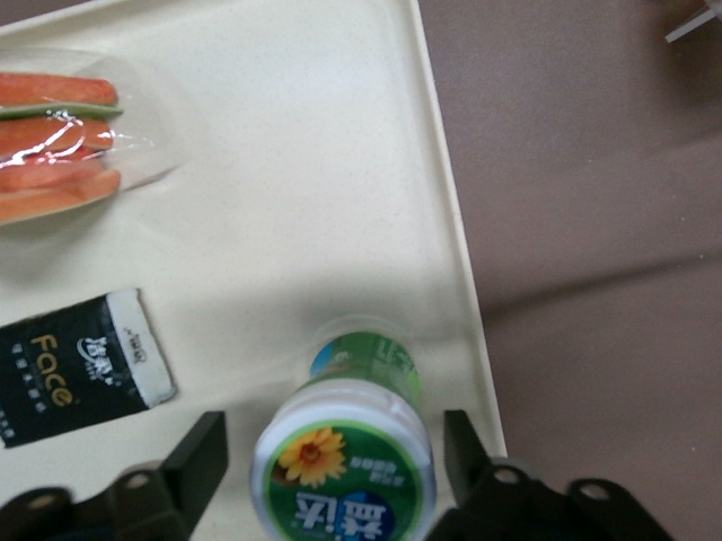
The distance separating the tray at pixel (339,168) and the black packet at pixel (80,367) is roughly 14 centimetres.
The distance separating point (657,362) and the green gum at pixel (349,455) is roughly 16 centimetres.
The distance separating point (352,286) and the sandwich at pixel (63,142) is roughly 13 centimetres.
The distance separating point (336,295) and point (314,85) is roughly 9 centimetres.
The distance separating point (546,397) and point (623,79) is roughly 14 centimetres.
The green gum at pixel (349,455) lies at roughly 12 centimetres from the camera.
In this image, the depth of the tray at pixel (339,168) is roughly 19 centimetres.
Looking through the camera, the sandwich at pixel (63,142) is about 17 centimetres away.
